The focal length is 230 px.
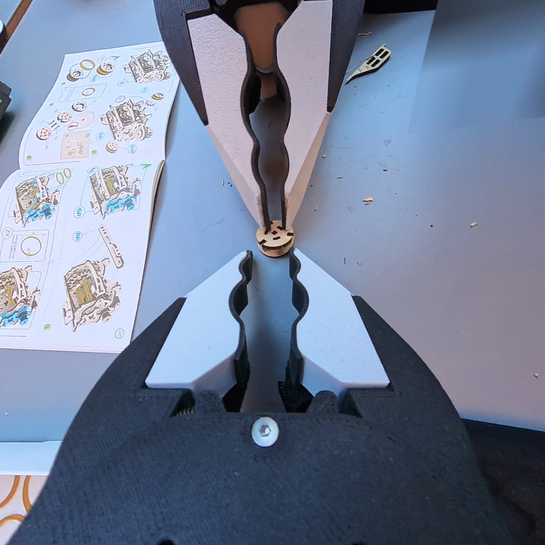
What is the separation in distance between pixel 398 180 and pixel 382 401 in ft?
0.51

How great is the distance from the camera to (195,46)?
0.11 meters

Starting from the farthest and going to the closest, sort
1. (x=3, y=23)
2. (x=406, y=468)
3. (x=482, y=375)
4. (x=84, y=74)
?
(x=3, y=23) → (x=84, y=74) → (x=482, y=375) → (x=406, y=468)

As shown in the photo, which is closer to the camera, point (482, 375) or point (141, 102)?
point (482, 375)

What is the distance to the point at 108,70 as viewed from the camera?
0.778ft

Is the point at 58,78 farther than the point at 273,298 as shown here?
Yes

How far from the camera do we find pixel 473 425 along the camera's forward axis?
0.11 meters

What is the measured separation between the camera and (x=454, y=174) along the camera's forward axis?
0.16 meters

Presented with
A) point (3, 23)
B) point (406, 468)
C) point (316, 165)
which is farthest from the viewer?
point (3, 23)

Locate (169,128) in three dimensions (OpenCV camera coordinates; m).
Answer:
(-0.092, -0.128, 0.203)

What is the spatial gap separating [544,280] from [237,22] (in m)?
0.22

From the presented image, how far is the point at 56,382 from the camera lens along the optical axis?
0.15 m

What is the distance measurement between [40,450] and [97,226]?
0.472 feet

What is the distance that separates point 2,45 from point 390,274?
0.51 m

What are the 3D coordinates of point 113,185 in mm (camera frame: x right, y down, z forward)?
(-128, -70, 185)

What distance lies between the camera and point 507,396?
0.390 feet

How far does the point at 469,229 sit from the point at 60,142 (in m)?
0.34

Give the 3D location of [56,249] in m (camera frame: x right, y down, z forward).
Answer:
(-0.168, -0.018, 0.178)

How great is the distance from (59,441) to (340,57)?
0.853 feet

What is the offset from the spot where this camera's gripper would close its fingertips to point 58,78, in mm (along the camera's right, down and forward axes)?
(-226, -191, 90)

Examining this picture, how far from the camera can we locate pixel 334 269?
15.0 cm

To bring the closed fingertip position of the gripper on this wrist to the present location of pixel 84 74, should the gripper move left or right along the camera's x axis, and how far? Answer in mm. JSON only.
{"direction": "left", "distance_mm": 197}

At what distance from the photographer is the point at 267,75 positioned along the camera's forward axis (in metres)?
0.15

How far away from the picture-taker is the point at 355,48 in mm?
203

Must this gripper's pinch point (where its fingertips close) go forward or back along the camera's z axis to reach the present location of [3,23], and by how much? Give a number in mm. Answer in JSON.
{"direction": "forward", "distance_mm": 132}

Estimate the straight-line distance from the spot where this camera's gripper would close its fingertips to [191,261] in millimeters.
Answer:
59

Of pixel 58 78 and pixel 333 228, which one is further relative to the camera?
pixel 58 78
